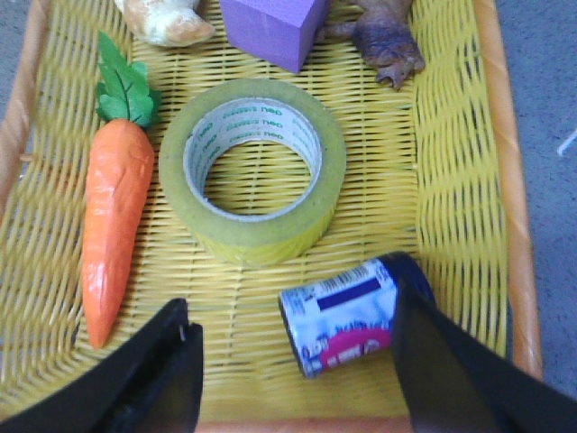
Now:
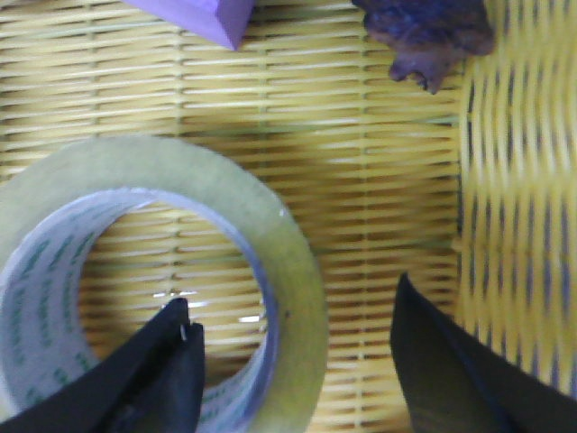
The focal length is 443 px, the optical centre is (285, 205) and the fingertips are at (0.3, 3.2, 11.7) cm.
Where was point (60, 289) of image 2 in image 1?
[201, 171]
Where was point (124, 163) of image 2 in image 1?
[254, 87]
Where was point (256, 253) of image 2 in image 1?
[312, 124]
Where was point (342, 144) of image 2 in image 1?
[351, 117]
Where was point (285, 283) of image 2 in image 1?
[325, 136]
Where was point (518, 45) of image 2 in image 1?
[435, 62]
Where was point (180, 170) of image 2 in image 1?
[279, 91]
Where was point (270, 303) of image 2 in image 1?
[318, 144]
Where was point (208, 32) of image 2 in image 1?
[288, 57]
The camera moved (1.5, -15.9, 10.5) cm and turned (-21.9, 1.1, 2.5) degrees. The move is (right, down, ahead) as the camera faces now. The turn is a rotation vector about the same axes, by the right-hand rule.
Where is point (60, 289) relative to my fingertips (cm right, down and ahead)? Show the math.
Same point in image 1: (201, 171)
Lens distortion: small
Without the rotation = (201, 171) rotated by (21.9, -1.1, -2.5) degrees = (177, -10)
Parallax in y = -10 − 289 = -299 px
Pixels from centre = -10 − 205 = -215 px
Depth = (focal length × move down − pixels from centre × move ahead) / parallax = (443 × (-15.9) − (-215) × 10.5) / (-299) = (-7043.7 − (-2257.5)) / (-299) = -4786.2 / (-299) = 16.0 cm
Right of the camera = (x − centre x) × depth / focal length = (60 − 285) × 16.0 / 443 = -8.1 cm
Down from the camera = (y − centre y) × depth / focal length = (289 − 205) × 16.0 / 443 = 3.0 cm
From the fingertips = (right, down, depth) − fingertips = (-8.1, 3.0, 16.0) − (0.3, 3.2, 11.7) = (-8.4, -0.2, 4.3) cm
Between the fingers? no
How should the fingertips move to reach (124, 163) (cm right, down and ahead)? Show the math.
Same point in image 1: (254, 87)
Lens distortion: small
Without the rotation = (254, 87) rotated by (21.9, -1.1, -2.5) degrees = (228, -125)
Parallax in y = -125 − 163 = -288 px
Pixels from centre = -125 − 205 = -330 px
Depth = (focal length × move down − pixels from centre × move ahead) / parallax = (443 × (-15.9) − (-330) × 10.5) / (-288) = (-7043.7 − (-3465)) / (-288) = -3578.7 / (-288) = 12.4 cm
Right of the camera = (x − centre x) × depth / focal length = (124 − 285) × 12.4 / 443 = -4.5 cm
Down from the camera = (y − centre y) × depth / focal length = (163 − 205) × 12.4 / 443 = -1.2 cm
From the fingertips = (right, down, depth) − fingertips = (-4.5, -1.2, 12.4) − (0.3, 3.2, 11.7) = (-4.8, -4.4, 0.7) cm
Between the fingers? no
